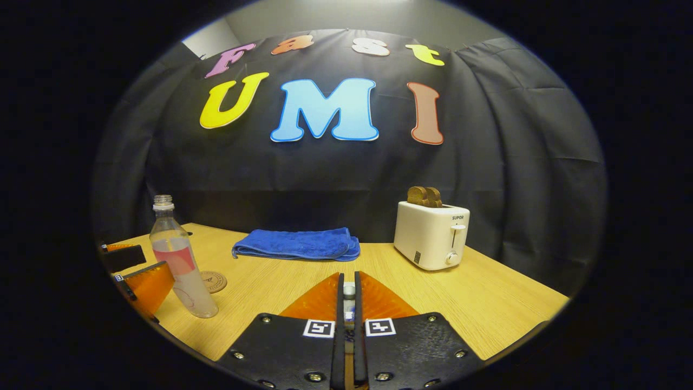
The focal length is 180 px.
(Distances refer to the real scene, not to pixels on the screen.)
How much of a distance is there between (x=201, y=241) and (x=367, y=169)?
0.619m

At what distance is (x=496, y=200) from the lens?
1.574ft

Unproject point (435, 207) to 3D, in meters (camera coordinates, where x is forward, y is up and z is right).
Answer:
(0.396, -0.023, 0.220)

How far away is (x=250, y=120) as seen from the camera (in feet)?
1.611

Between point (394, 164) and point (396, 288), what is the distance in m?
0.421

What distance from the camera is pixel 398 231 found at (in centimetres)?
49.5

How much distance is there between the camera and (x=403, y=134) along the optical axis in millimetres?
541

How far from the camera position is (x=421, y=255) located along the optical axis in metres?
0.352

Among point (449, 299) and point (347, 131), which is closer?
point (449, 299)

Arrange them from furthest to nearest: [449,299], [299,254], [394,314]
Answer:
[299,254] → [449,299] → [394,314]

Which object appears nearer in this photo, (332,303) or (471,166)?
(332,303)

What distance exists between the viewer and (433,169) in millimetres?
563

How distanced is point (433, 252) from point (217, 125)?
830 millimetres

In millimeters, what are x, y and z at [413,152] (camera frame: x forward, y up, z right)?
(551, 182, 226)

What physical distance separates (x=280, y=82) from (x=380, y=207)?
2.145 feet

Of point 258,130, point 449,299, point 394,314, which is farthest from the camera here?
point 258,130

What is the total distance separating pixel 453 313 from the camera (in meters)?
0.183

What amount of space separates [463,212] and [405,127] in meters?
0.390

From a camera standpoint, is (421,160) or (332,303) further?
(421,160)

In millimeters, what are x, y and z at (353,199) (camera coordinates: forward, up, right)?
(550, 0, 18)

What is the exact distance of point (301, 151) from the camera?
1.710 ft

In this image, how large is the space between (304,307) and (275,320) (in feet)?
0.088

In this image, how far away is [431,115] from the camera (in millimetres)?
544
